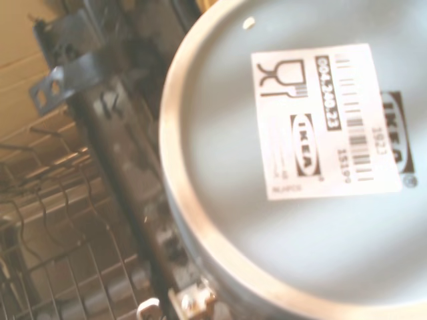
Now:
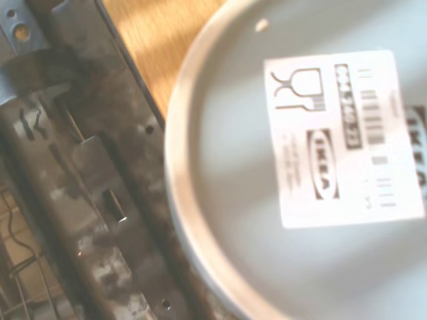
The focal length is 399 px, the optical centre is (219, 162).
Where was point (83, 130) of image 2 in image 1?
[153, 111]
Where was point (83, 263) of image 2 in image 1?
[148, 228]
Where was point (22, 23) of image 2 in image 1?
[111, 17]
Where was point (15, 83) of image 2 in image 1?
[106, 65]
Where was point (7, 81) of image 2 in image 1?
[100, 63]
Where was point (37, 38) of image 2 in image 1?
[123, 31]
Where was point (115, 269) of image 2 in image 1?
[175, 234]
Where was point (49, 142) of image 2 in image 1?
[125, 121]
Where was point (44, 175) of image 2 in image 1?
[118, 149]
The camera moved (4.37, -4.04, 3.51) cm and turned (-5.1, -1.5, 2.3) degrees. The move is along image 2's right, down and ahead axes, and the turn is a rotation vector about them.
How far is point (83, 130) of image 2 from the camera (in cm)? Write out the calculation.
Match in image 1: (153, 111)
Lens distortion: small
With the camera's turn undone = (153, 111) rotated by (5.1, 1.5, -2.3) degrees = (160, 77)
Shift in x = 160 - 83 = 77 px
Pixels from centre = 160 - 219 = -59 px
Depth = (focal length · move right - pixels from centre · move ahead) / shift = (399 · 4.37 - (-59) · 3.51) / 77 = (1743.63 - (-207.09)) / 77 = 1950.72 / 77 = 25.3 cm
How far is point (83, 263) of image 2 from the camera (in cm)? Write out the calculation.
Match in image 1: (148, 228)
Lens distortion: small
With the camera's turn undone = (148, 228) rotated by (5.1, 1.5, -2.3) degrees = (161, 194)
Shift in x = 161 - 83 = 78 px
Pixels from centre = 161 - 219 = -58 px
Depth = (focal length · move right - pixels from centre · move ahead) / shift = (399 · 4.37 - (-58) · 3.51) / 78 = (1743.63 - (-203.58)) / 78 = 1947.21 / 78 = 25.0 cm
